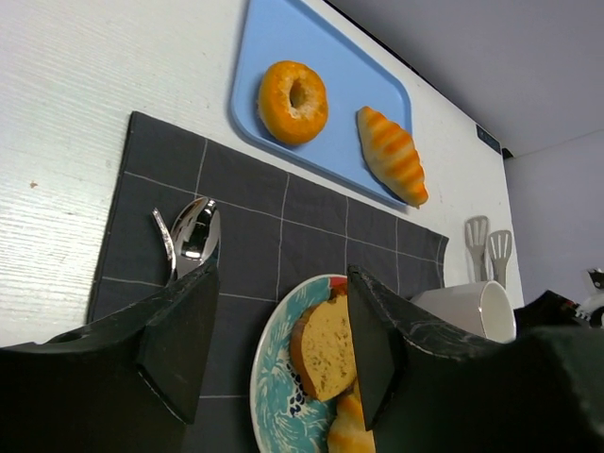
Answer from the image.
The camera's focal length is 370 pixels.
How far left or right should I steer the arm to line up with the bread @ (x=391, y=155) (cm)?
Roughly 12.8 cm right for the bread @ (x=391, y=155).
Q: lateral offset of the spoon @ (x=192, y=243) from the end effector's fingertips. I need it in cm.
8.1 cm left to line up with the spoon @ (x=192, y=243).
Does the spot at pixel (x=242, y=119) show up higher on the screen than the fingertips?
Yes.
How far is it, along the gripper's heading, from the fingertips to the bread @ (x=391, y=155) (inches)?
11.8 in along the approach axis.
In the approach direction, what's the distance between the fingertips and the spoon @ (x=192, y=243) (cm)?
Looks like 10.5 cm.
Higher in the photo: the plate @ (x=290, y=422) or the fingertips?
The fingertips are higher in the photo.
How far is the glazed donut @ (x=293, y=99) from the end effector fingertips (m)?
My estimate: 0.311 m.
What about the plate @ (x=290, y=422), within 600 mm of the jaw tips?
Yes
